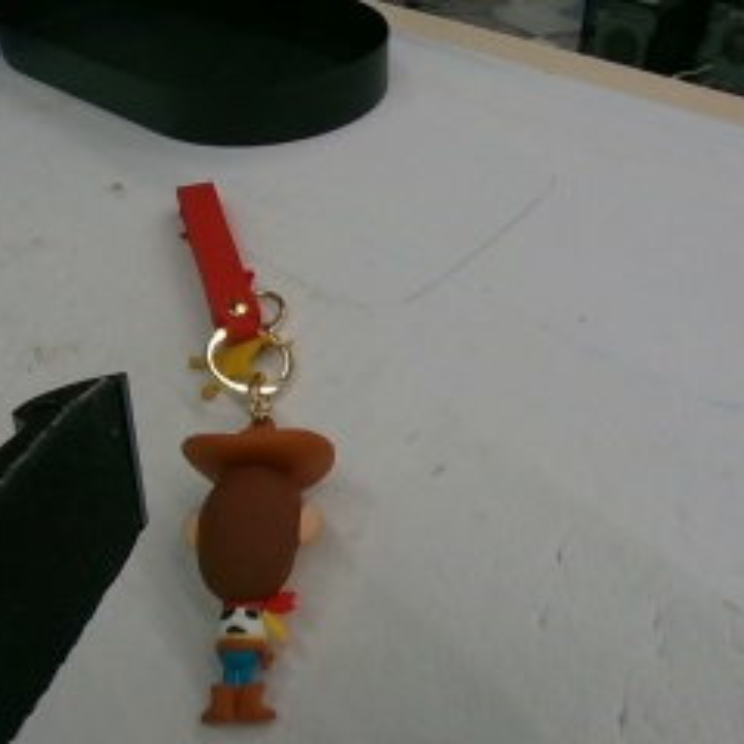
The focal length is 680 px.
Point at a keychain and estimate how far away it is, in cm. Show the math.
Location: (261, 463)
Edge pixels: (183, 454), (331, 451)
Span in the image = sqrt((331 - 183)^2 + (454 - 451)^2) = 148 px
Real span ≈ 3.9 cm
Distance from the camera = focal length * real span / span in the image = 680 * 3.9 / 148 = 17.9 cm
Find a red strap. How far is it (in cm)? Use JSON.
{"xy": [224, 277], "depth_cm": 24.8}
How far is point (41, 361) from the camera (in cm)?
23.8
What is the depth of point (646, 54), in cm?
137.1
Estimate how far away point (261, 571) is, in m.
0.16
